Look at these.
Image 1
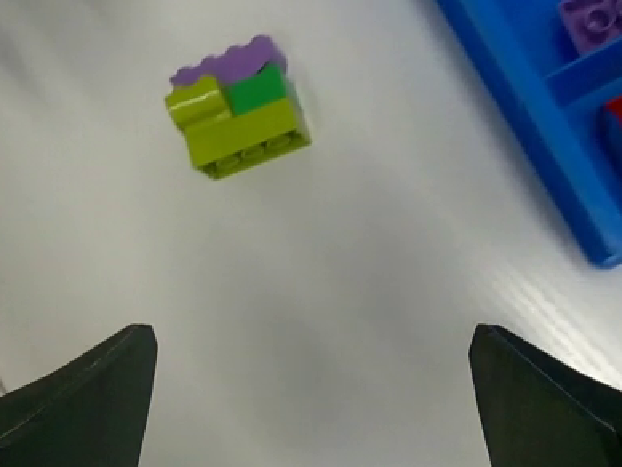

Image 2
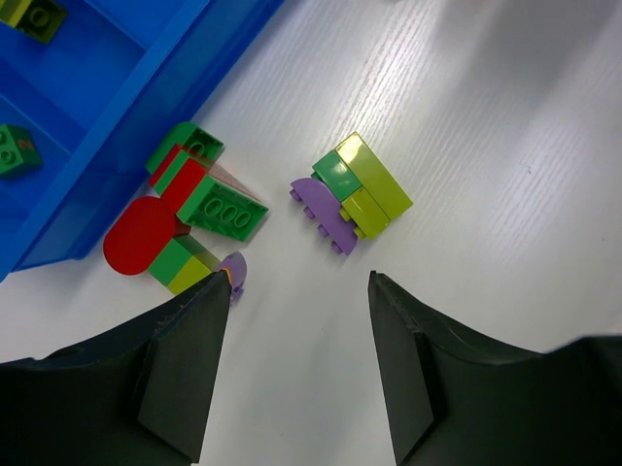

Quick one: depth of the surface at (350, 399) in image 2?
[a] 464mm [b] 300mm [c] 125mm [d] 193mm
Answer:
b
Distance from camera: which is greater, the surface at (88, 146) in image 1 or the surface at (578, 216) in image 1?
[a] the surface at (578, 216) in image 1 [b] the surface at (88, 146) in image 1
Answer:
b
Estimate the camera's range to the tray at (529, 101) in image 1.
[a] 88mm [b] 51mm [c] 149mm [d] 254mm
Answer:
d
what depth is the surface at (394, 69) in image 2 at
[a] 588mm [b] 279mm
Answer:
b
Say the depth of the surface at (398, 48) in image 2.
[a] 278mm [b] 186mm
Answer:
a
